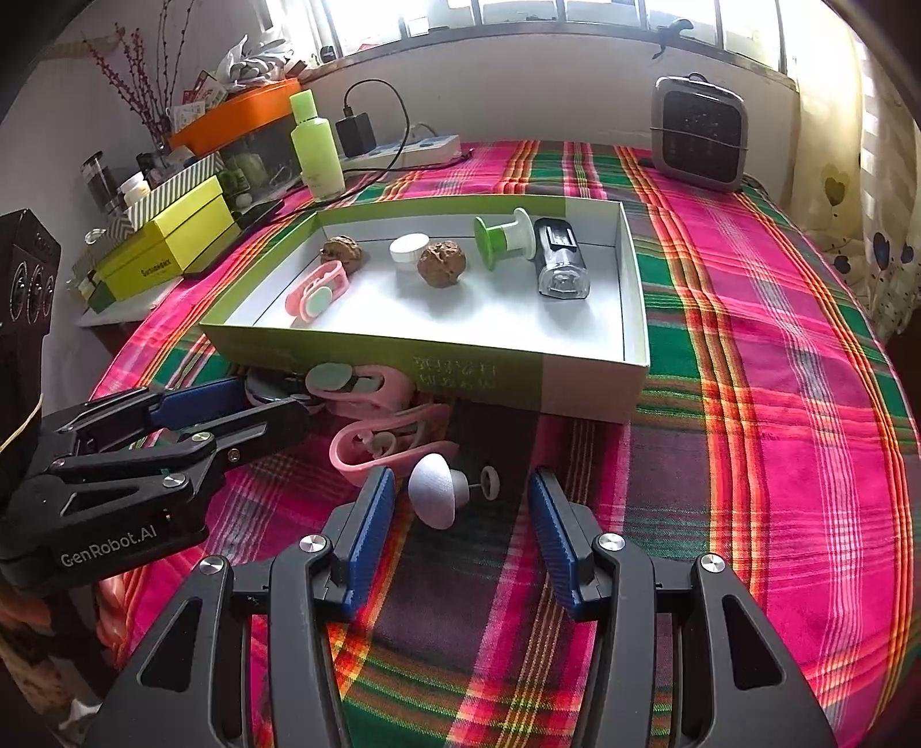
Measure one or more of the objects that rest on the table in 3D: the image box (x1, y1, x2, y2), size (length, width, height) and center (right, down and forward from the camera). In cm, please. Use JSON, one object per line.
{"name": "white suction cup hook", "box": [408, 453, 500, 529], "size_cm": [3.0, 2.0, 2.2], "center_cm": [-0.3, 3.9, 11.7]}

